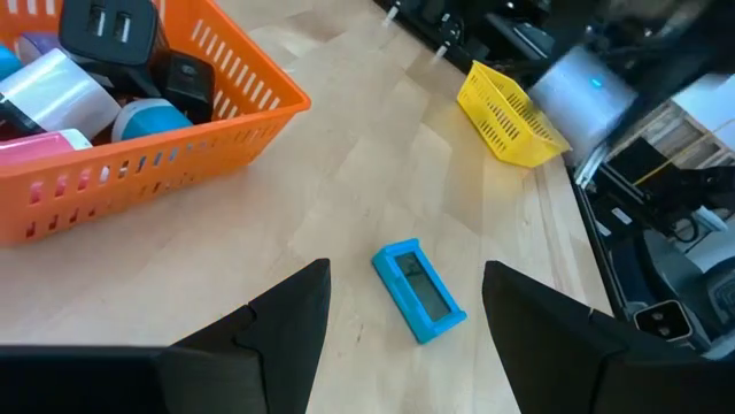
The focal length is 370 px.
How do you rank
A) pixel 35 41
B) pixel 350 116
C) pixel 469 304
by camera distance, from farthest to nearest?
1. pixel 350 116
2. pixel 469 304
3. pixel 35 41

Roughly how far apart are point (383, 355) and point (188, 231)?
12.2 cm

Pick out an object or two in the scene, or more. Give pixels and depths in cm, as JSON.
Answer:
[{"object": "small screen", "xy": [419, 291], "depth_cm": 23.6}]

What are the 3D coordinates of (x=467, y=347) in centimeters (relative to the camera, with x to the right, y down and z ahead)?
(6.4, 9.0, 24.5)

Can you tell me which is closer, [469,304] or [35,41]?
[35,41]

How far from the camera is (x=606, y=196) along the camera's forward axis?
2.418ft

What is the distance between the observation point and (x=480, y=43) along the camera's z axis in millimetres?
953

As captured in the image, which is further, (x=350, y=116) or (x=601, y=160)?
(x=601, y=160)

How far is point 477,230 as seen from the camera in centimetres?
34.8

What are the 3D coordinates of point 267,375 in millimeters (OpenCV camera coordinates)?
(-17, 27, 60)

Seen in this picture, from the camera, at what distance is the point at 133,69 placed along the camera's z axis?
15.8 cm

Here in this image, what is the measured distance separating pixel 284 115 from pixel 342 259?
9.2 cm

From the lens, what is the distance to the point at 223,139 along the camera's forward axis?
177 millimetres

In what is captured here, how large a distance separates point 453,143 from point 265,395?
16.49 inches

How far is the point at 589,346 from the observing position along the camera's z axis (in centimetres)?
6.1

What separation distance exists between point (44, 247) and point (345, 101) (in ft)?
0.883

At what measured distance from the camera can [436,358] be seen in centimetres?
22.4

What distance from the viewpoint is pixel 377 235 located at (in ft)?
0.868
